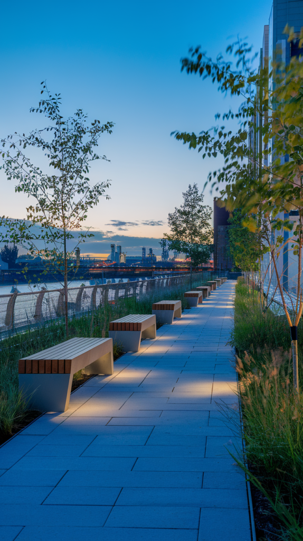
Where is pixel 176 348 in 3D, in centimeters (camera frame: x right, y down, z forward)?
(48, 150, 838)

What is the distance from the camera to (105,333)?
877cm

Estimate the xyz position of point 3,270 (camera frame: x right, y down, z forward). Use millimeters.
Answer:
(-2480, 4, 7324)

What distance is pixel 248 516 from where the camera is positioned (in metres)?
2.64

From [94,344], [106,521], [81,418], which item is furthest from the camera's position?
[94,344]

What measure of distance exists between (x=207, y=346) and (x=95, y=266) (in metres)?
10.8

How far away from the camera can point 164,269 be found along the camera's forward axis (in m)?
58.4

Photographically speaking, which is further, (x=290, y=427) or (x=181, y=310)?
(x=181, y=310)

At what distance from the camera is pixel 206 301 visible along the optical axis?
19.9 metres

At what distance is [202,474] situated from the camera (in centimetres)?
320

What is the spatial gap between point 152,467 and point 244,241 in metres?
10.2

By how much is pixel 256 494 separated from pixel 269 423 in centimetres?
49

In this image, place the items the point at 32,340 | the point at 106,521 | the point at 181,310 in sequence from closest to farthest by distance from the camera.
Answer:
the point at 106,521 < the point at 32,340 < the point at 181,310

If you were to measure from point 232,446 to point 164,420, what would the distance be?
0.85 metres

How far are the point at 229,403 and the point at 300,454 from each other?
6.44ft

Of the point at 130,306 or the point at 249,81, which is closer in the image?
the point at 249,81

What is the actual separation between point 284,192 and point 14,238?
5727 mm

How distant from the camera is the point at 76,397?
17.4 feet

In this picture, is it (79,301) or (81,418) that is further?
(79,301)

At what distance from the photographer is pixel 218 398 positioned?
16.5 ft

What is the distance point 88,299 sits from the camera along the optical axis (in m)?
11.5

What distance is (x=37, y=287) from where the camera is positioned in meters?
10.1

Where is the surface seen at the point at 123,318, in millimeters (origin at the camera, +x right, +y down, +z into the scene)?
(-572, 968, 8828)
